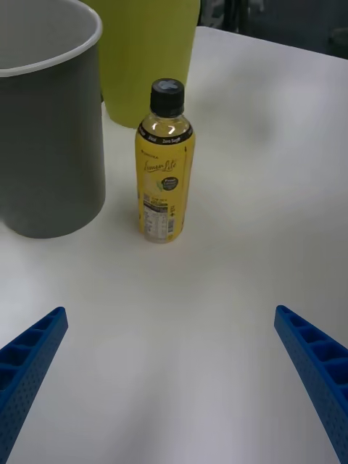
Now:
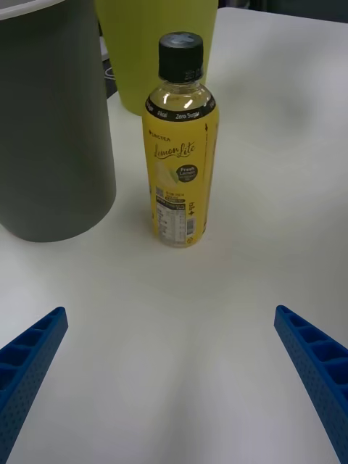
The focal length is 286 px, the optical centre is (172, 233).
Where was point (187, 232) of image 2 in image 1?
[168, 230]
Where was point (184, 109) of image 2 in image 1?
[169, 136]
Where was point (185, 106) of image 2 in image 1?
[169, 133]
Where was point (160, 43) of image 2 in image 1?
[152, 87]
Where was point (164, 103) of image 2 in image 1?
[153, 129]
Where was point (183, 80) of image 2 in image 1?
[169, 115]
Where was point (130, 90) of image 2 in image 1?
[117, 103]
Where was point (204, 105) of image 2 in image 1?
[184, 132]
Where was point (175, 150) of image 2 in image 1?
[160, 166]
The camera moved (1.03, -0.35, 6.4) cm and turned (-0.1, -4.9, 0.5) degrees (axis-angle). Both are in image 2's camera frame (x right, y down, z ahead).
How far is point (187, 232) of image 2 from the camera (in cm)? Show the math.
In image 1: (168, 230)
Lens distortion: small
With the camera's turn undone = (168, 230) rotated by (0.1, 4.9, -0.5) degrees = (192, 229)
Parallax in x = 192 − 187 = 5 px, too small to triangulate
Estimated depth ≈ 30.8 cm
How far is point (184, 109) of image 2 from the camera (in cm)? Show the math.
In image 1: (169, 136)
Lens distortion: small
With the camera's turn undone = (169, 136) rotated by (0.1, 4.9, -0.5) degrees = (193, 135)
Parallax in y = 135 − 109 = 26 px
Pixels from centre = 135 − 233 = -98 px
Depth = (focal length × move down − pixels from centre × move ahead) / parallax = (286 × (-0.35) − (-98) × 6.4) / 26 = (-100.1 − (-627.2)) / 26 = 527.1 / 26 = 20.3 cm
